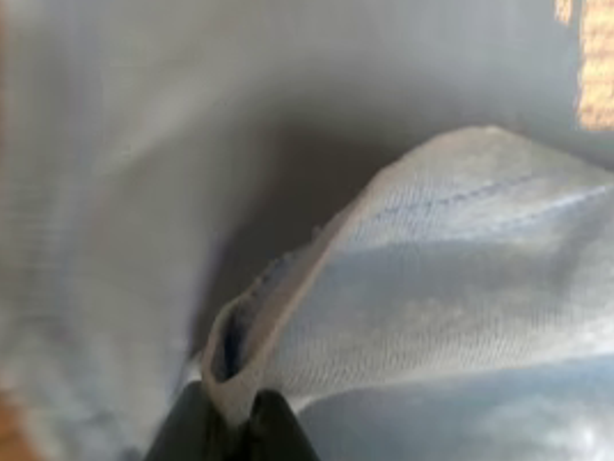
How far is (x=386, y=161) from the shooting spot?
0.196 m

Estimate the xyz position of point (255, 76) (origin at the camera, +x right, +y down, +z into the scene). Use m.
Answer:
(-0.013, -0.038, 0.182)

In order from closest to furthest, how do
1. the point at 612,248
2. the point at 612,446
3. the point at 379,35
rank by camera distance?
the point at 379,35 < the point at 612,248 < the point at 612,446

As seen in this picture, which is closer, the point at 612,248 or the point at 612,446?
the point at 612,248

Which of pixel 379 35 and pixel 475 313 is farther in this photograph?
pixel 475 313

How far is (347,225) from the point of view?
8.01 inches

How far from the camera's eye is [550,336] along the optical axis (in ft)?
0.733

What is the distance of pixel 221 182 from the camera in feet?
0.640

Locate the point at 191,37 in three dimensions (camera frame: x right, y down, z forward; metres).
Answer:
(-0.028, -0.047, 0.175)

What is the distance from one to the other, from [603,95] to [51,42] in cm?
14.0

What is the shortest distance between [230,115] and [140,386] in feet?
0.271

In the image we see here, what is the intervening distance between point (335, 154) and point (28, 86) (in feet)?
0.259

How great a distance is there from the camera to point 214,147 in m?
0.190

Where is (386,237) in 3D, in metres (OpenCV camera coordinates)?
(0.021, 0.001, 0.207)

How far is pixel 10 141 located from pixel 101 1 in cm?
4.2

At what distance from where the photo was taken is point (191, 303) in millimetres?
207

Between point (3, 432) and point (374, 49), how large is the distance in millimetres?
148

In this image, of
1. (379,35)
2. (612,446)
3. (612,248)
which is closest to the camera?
(379,35)

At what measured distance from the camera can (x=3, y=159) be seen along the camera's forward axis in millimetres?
180

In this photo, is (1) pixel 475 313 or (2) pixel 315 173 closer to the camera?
(2) pixel 315 173

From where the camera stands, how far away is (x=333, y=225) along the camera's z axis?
0.668 ft

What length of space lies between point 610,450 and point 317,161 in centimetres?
13.0

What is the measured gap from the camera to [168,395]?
0.706 ft
